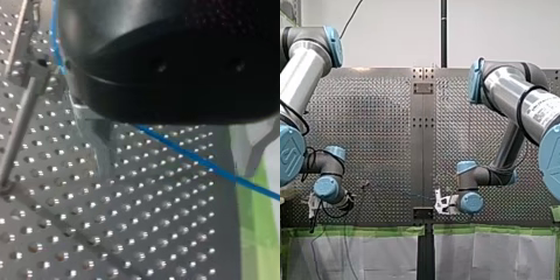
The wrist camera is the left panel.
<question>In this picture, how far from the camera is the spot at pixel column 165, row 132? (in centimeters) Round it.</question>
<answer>Estimated at 40 centimetres.</answer>
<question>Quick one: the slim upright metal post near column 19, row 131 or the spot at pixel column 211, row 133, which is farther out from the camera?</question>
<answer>The spot at pixel column 211, row 133 is more distant.</answer>
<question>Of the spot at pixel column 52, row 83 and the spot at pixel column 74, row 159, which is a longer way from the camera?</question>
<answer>The spot at pixel column 74, row 159, it's more distant.</answer>
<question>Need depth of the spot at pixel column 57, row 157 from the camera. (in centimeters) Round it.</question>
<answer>Close to 31 centimetres.</answer>
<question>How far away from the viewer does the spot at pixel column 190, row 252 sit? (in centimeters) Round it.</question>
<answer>31 centimetres or so.</answer>
